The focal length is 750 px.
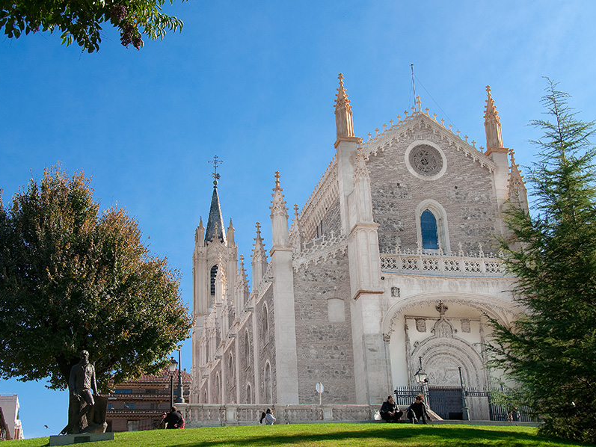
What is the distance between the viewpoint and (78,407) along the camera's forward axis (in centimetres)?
1888

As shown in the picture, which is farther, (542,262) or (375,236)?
(375,236)

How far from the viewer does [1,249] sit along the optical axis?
24438mm

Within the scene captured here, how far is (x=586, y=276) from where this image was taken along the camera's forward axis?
19.5 meters

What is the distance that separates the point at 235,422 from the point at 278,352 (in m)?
7.80

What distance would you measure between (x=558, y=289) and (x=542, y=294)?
489 mm

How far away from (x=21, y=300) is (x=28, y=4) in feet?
49.4

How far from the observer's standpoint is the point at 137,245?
26842mm

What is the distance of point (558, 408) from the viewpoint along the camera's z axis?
19.0 metres

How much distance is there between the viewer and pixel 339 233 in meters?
36.5

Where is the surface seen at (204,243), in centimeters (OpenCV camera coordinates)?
(-849, 180, 6822)

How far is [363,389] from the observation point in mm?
31158

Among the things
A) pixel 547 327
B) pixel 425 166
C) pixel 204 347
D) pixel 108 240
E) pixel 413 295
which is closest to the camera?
pixel 547 327

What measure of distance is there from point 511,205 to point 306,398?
45.8 feet

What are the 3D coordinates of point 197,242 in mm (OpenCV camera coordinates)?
(-9214, 1741, 68524)

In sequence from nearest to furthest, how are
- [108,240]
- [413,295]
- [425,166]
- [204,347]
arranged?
[108,240], [413,295], [425,166], [204,347]

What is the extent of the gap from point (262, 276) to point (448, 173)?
11.0 meters

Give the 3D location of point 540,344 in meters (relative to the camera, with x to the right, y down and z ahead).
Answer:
(6.18, 3.08, 19.24)

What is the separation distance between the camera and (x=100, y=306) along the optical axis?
932 inches

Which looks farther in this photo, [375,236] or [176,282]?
[375,236]

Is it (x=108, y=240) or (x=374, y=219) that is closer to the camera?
(x=108, y=240)

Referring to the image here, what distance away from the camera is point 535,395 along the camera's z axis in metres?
19.3

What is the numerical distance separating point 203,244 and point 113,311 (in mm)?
44280
